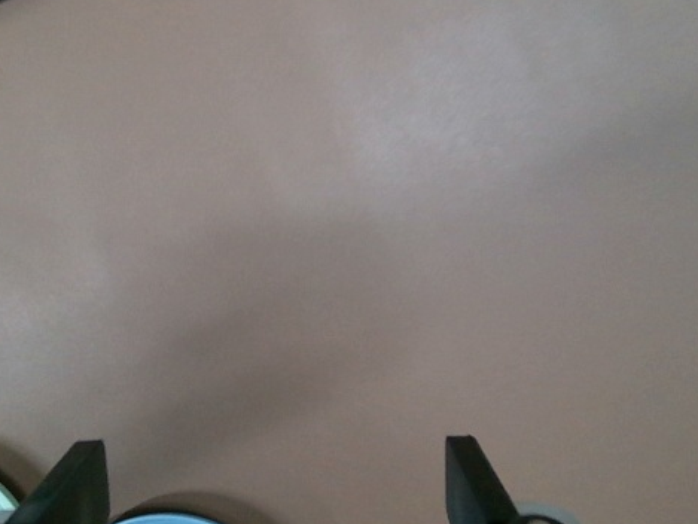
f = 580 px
1. How far from pixel 66,457 is pixel 95,264?
Options: 15.5 centimeters | 33.5 centimeters | 72.4 centimeters
33.5 centimeters
2. please estimate depth for pixel 78,305
Options: 44.3 centimeters | 11.4 centimeters | 87.5 centimeters | 22.5 centimeters
44.3 centimeters
3. which is nearer, pixel 66,457 or pixel 600,372
Options: pixel 600,372 | pixel 66,457
pixel 66,457
4. What's the range from the camera to pixel 84,503?
Options: 3.6 centimeters | 7.0 centimeters | 25.3 centimeters | 13.3 centimeters
13.3 centimeters
5. What's the depth to pixel 180,91?
Options: 61.9 centimeters | 42.5 centimeters | 90.1 centimeters | 29.2 centimeters
42.5 centimeters
